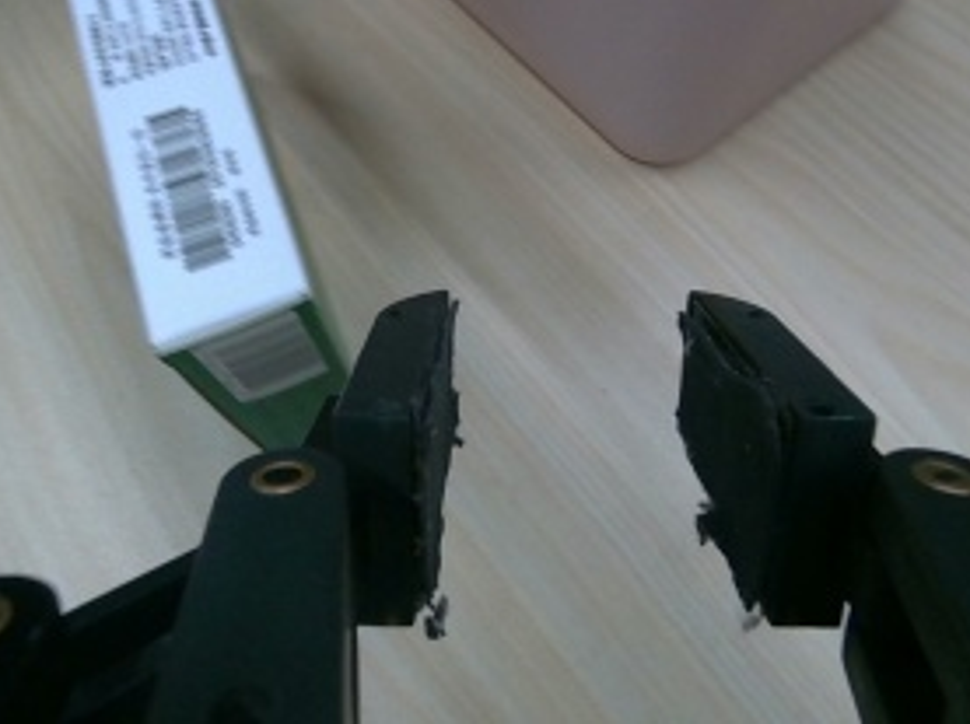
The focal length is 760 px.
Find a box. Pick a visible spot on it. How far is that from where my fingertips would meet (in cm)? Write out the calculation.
Where the fingertips would meet: pixel (562, 362), depth ≈ 11.2 cm
Box: pixel (232, 316), depth ≈ 12.2 cm
Forward = object depth - fingertip depth = 12.2 - 11.2 = 1.0 cm
Right of the fingertips ≈ -5.2 cm
Down from the fingertips ≈ -0.7 cm
Distance = √(forward² + right² + down²) = √(1.0² + (-5.2)² + (-0.7)²) = 5.3 cm
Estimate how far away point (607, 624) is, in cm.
19.6
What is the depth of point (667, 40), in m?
0.201
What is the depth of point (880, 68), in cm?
27.5
